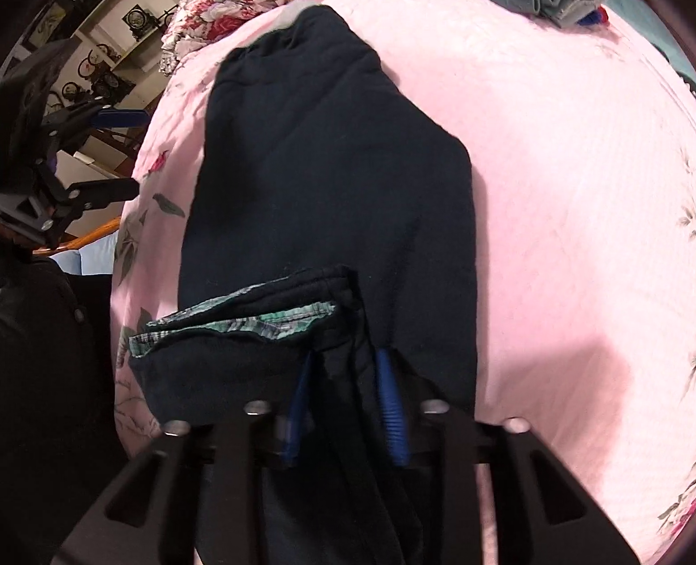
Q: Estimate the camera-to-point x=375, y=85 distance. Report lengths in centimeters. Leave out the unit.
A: 14.5
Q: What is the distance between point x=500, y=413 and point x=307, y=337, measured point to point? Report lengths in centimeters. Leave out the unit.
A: 9.8
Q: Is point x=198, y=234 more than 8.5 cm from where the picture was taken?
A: Yes.
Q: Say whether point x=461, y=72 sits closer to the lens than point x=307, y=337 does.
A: No.
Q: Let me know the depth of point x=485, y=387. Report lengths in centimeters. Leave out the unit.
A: 11.2
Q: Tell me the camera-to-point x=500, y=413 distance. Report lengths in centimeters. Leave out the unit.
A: 10.7
